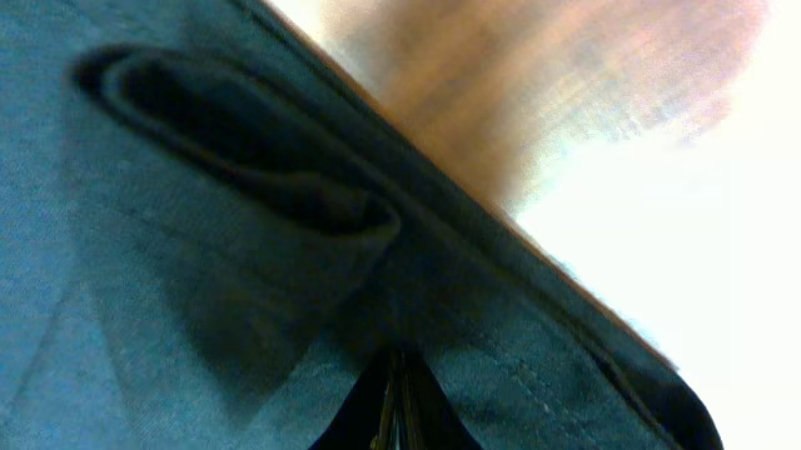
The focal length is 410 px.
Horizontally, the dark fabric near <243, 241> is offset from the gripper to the left.
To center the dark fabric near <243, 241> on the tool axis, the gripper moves 3.3cm left and 3.1cm up.
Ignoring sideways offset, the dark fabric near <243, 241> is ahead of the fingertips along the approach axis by 0.6cm.
